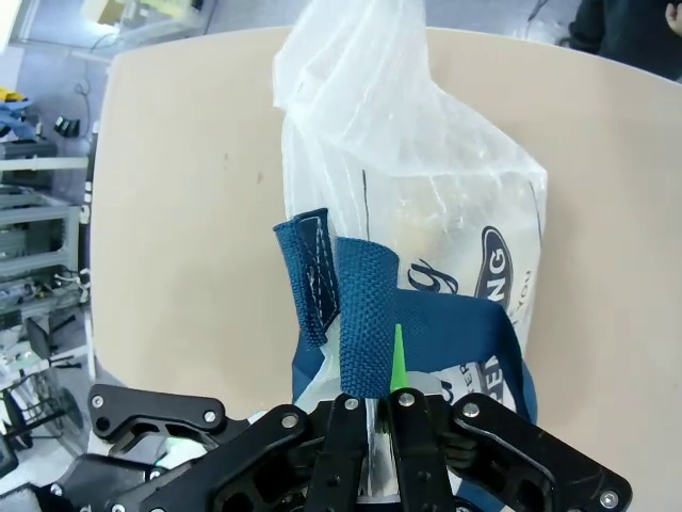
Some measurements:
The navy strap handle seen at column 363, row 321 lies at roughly 10.8 centimetres from the camera.
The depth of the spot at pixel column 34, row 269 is 184.8 centimetres.
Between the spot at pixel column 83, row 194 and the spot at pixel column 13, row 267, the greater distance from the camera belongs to the spot at pixel column 83, row 194.
